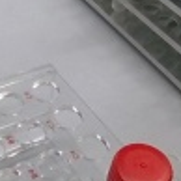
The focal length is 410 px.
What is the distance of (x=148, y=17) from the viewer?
0.373 m

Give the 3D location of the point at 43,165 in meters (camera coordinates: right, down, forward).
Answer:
(-0.023, 0.037, 0.201)

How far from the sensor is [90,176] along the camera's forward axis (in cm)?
20.1

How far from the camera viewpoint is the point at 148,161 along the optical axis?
0.137m

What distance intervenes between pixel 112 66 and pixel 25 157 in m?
0.195

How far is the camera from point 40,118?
223 millimetres

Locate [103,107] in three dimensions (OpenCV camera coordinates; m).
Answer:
(0.011, 0.014, 0.338)

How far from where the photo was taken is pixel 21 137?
212mm

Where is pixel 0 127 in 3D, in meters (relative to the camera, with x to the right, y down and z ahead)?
(-0.047, 0.020, 0.214)

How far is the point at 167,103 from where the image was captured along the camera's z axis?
0.352 meters

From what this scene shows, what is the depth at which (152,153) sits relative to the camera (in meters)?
0.139

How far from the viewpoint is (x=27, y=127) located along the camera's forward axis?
0.711 feet

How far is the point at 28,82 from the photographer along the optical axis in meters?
0.241
